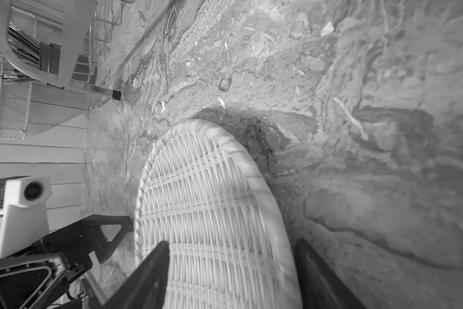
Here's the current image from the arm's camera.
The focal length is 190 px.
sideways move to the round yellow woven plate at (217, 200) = left by 8 mm
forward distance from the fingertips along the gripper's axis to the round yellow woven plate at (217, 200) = 34 mm
